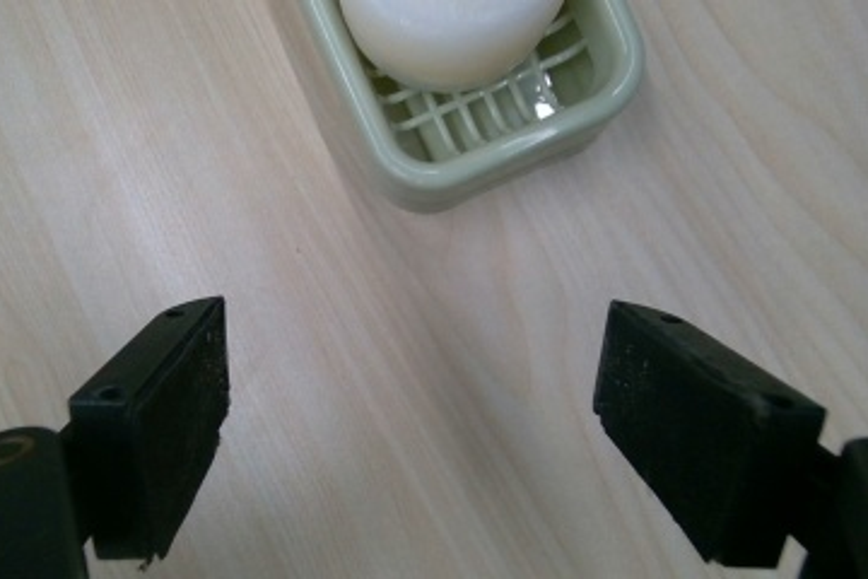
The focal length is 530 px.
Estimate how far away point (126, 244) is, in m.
0.20
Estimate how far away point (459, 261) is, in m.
0.18
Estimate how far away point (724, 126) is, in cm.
17.8
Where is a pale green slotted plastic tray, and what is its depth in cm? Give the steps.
Position in the image: (452, 141)
Edge pixels: (348, 106), (623, 106)
Apparent size = 623 - 348 = 275 px
True size ~ 7.9 cm
Depth = focal length * true size / apparent size = 530 * 7.9 / 275 = 15.2 cm
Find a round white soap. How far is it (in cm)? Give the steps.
Position in the image: (444, 44)
Edge pixels: (358, 45), (536, 45)
Apparent size = 536 - 358 = 178 px
True size ~ 4.8 cm
Depth = focal length * true size / apparent size = 530 * 4.8 / 178 = 14.3 cm
